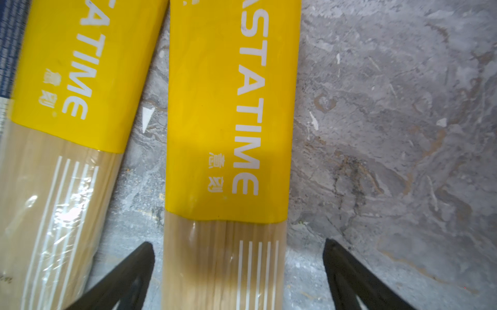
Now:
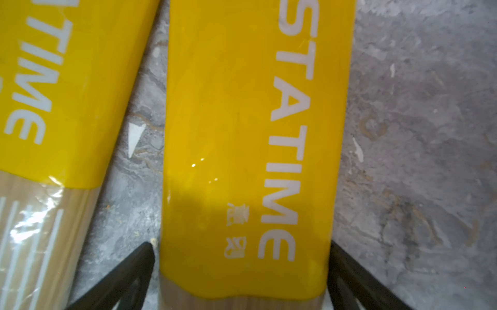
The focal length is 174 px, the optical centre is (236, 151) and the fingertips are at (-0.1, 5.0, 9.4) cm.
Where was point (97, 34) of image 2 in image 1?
[121, 43]
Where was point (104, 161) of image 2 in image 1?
[125, 134]
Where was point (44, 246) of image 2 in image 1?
[86, 193]
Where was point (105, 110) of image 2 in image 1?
[126, 96]
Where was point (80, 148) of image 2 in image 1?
[110, 123]
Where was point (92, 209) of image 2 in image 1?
[116, 171]
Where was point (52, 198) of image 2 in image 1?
[91, 157]
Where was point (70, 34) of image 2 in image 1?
[103, 43]
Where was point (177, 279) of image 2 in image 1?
[175, 210]
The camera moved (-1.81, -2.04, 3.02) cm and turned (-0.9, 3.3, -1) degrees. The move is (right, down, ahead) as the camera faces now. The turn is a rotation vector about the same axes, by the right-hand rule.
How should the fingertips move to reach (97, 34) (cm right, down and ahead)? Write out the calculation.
Match in image 1: (121, 43)
Lens distortion: small
Corrected for the turn = (121, 43) rotated by (0.9, -3.3, 1) degrees = (107, 32)
Shift in x = 107 − 97 = 10 px
Pixels from centre = 107 − 236 = -129 px
Depth = (focal length × move right − pixels from centre × move ahead) ÷ shift = (174 × (-1.81) − (-129) × 3.02) ÷ 10 = (-314.94 − (-389.58)) ÷ 10 = 74.64 ÷ 10 = 7.5 cm
Right of the camera ≈ -6.0 cm
Down from the camera ≈ -4.8 cm
Offset = (right, down, depth) − fingertips = (-6.0, -4.8, 7.5) − (-0.1, 5.0, 9.4) = (-5.9, -9.8, -1.9) cm
Would the fingertips close on that exact spot? no
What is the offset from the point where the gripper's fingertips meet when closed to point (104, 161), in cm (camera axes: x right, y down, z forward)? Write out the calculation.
Match in image 1: (125, 134)
Lens distortion: small
Corrected for the turn = (125, 134) rotated by (0.9, -3.3, 1) degrees = (110, 128)
Shift in y = 128 − 161 = -33 px
Pixels from centre = 128 − 151 = -23 px
Depth = (focal length × move down − pixels from centre × move ahead) ÷ shift = (174 × (-2.04) − (-23) × 3.02) ÷ (-33) = (-354.96 − (-69.46)) ÷ (-33) = -285.5 ÷ (-33) = 8.7 cm
Right of the camera = (x − centre x) × depth ÷ focal length = (104 − 236) × 8.7 ÷ 174 = -6.6 cm
Down from the camera = (y − centre y) × depth ÷ focal length = (161 − 151) × 8.7 ÷ 174 = 0.5 cm
Offset = (right, down, depth) − fingertips = (-6.6, 0.5, 8.7) − (-0.1, 5.0, 9.4) = (-6.5, -4.5, -0.7) cm
Would the fingertips close on that exact spot? no
